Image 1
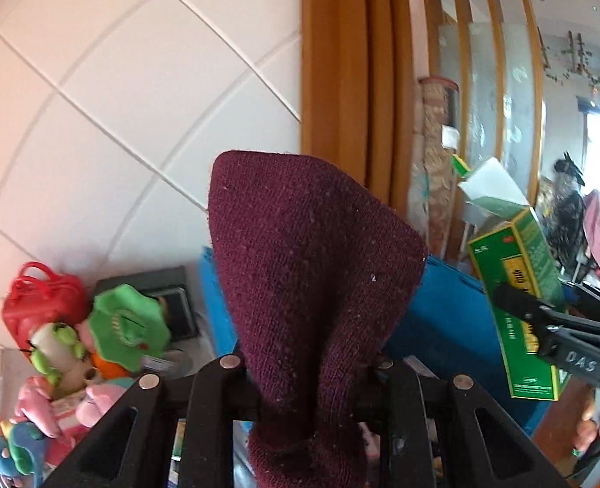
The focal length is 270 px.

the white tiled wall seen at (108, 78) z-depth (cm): 46.5
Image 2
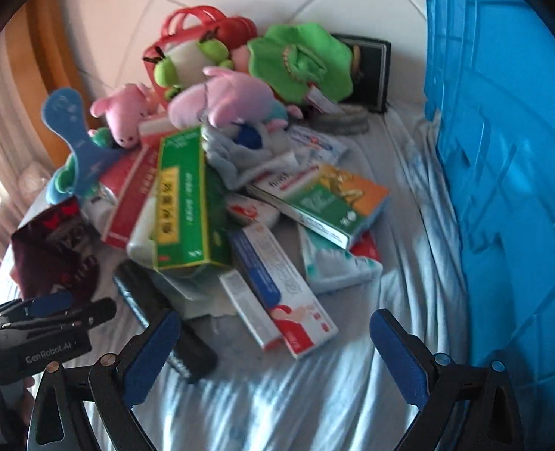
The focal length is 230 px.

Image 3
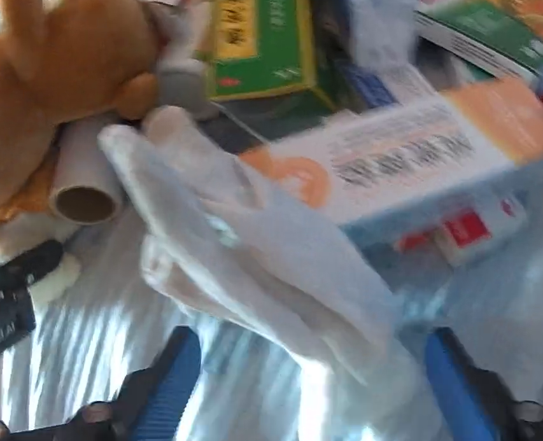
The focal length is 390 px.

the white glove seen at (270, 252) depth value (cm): 11.3
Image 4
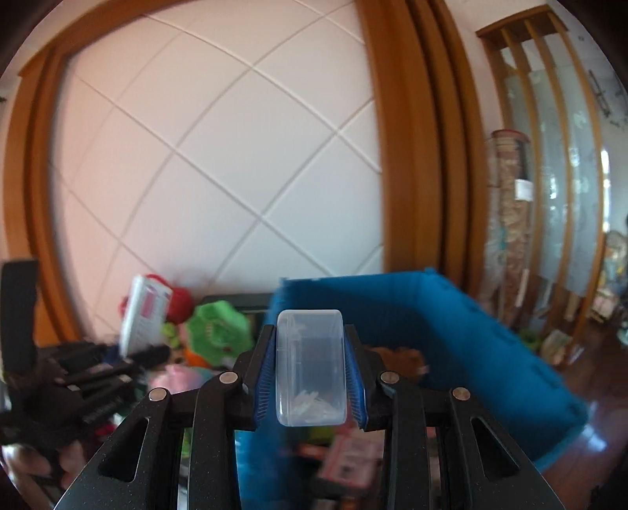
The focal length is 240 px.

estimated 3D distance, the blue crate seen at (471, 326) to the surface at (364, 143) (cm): 71.3
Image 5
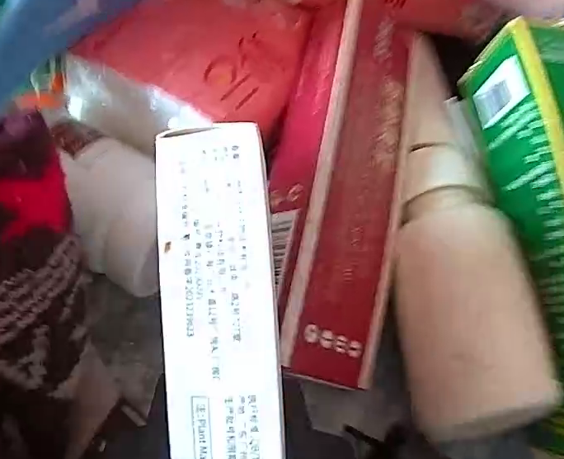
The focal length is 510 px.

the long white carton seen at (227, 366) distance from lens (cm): 9.0
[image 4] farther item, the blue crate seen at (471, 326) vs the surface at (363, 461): blue crate seen at (471, 326)
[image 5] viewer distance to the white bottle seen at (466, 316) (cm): 15.2
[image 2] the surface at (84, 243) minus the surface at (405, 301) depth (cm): 5.5
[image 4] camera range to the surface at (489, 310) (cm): 92.0
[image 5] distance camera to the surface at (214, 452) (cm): 8.7
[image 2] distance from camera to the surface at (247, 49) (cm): 32.9
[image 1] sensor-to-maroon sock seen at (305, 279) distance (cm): 7.8
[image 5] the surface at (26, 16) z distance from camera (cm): 14.4
